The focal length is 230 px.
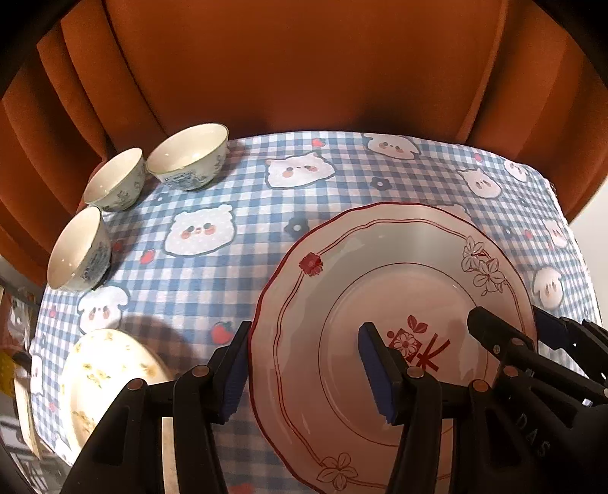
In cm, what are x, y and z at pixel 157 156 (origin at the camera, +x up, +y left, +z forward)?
(16.2, 22.1, 26.8)

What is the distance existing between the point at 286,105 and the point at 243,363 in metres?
0.39

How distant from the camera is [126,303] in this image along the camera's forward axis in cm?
22.5

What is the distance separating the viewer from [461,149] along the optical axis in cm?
35.1

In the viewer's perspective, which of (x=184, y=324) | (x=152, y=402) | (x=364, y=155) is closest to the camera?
(x=152, y=402)

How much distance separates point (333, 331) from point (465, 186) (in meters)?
0.36

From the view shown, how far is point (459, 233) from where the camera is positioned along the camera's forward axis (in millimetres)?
127

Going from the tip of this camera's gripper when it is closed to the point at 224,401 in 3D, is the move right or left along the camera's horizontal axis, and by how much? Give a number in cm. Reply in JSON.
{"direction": "left", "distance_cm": 2.8}

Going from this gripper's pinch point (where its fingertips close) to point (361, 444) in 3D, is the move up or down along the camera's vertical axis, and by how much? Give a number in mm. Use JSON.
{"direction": "down", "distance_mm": 53}

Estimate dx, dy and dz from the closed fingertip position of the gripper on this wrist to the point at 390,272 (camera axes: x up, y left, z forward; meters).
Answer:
(0.031, -0.052, 0.009)

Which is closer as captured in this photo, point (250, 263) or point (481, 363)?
point (481, 363)

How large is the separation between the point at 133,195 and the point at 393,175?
1.327 feet

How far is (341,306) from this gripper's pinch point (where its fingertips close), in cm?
2.4

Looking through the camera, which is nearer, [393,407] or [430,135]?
[393,407]

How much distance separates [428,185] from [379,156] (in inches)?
3.64

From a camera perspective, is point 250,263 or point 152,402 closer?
point 152,402

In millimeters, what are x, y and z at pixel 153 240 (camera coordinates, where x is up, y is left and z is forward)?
(34, 208, 269)

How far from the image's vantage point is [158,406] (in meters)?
0.06

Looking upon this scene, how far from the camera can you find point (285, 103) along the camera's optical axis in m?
0.32

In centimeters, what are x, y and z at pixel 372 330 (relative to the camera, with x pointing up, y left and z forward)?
(-3.2, -3.3, 10.9)

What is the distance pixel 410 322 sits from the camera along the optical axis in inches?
5.10

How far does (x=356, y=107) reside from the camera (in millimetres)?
333

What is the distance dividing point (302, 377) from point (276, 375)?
15 millimetres

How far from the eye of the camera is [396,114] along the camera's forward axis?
337mm

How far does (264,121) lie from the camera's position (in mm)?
351

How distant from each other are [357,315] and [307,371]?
44 mm

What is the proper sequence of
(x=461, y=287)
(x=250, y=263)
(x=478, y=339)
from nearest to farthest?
(x=478, y=339), (x=461, y=287), (x=250, y=263)
